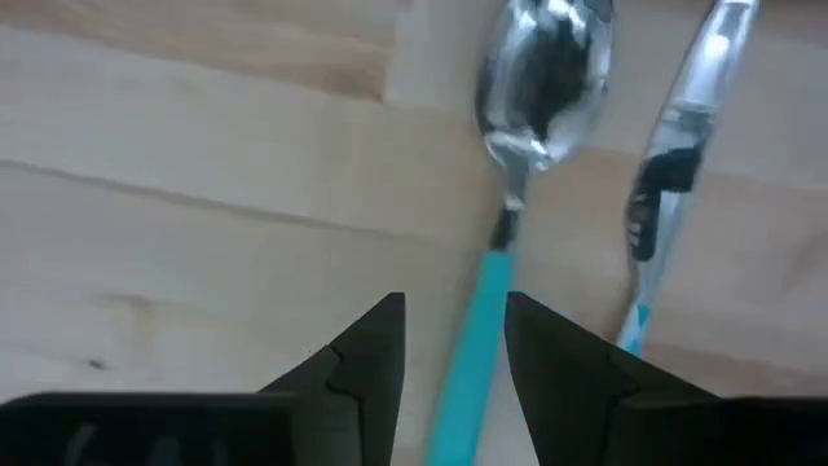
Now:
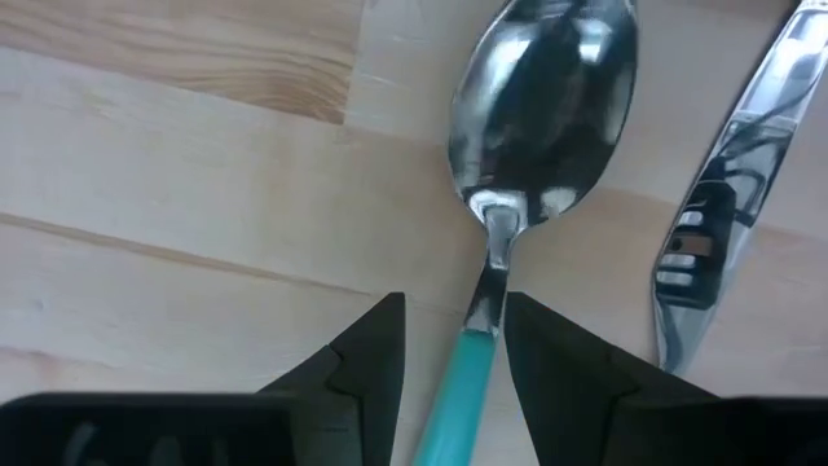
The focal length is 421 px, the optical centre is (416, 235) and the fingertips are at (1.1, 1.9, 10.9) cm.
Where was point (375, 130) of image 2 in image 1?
[411, 104]
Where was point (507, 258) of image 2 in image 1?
[522, 196]
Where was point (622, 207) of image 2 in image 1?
[601, 160]
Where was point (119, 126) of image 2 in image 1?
[205, 105]
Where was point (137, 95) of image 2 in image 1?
[220, 80]
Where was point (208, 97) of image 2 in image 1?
[278, 82]
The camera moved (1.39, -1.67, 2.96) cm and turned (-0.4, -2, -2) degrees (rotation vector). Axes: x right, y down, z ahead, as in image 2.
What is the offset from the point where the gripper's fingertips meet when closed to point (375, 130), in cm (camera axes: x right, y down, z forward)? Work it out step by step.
Match in image 1: (411, 104)
Lens distortion: small
With the camera's turn undone = (411, 104) rotated by (0.4, 2, 2) degrees = (430, 101)
Disparity in x = 430 − 375 = 55 px
Pixels from centre = 430 − 416 = 14 px
Depth = (focal length × move right − pixels from centre × move ahead) / disparity = (421 × 1.39 − 14 × 2.96) / 55 = (585.19 − 41.44) / 55 = 543.75 / 55 = 9.9 cm
Right of the camera = (x − centre x) × depth / focal length = (375 − 416) × 9.9 / 421 = -1.0 cm
Down from the camera = (y − centre y) × depth / focal length = (130 − 235) × 9.9 / 421 = -2.5 cm
Offset = (right, down, depth) − fingertips = (-1.0, -2.5, 9.9) − (1.1, 1.9, 10.9) = (-2.1, -4.4, -1.0) cm
Is that point where the fingertips would close? no
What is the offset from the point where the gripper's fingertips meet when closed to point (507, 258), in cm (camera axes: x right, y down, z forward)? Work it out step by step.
Match in image 1: (522, 196)
Lens distortion: small
With the camera's turn undone = (522, 196) rotated by (0.4, 2, 2) degrees = (539, 197)
Disparity in y = 197 − 258 = -61 px
Pixels from centre = 197 − 235 = -38 px
Depth = (focal length × move down − pixels from centre × move ahead) / disparity = (421 × (-1.67) − (-38) × 2.96) / (-61) = (-703.07 − (-112.48)) / (-61) = -590.59 / (-61) = 9.7 cm
Right of the camera = (x − centre x) × depth / focal length = (507 − 416) × 9.7 / 421 = 2.1 cm
Down from the camera = (y − centre y) × depth / focal length = (258 − 235) × 9.7 / 421 = 0.5 cm
Offset = (right, down, depth) − fingertips = (2.1, 0.5, 9.7) − (1.1, 1.9, 10.9) = (1.0, -1.4, -1.2) cm
Is that point where the fingertips would close? maybe
